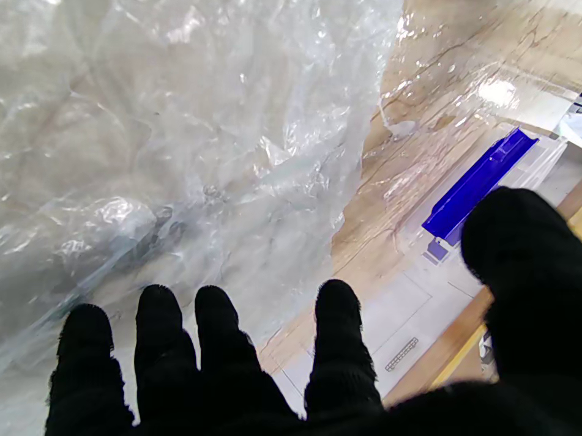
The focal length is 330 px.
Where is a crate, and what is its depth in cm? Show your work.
Location: (475, 179)
Endpoints: (430, 233), (523, 133)
Size in pixels = √((523 − 430)² + (233 − 133)²) = 137 px
Real size ≈ 16.2 cm
Distance from the camera = focal length × real size / size in pixels = 330 × 16.2 / 137 = 39.0 cm
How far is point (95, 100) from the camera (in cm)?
10.4
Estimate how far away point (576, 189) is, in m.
0.712
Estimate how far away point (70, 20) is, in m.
0.087
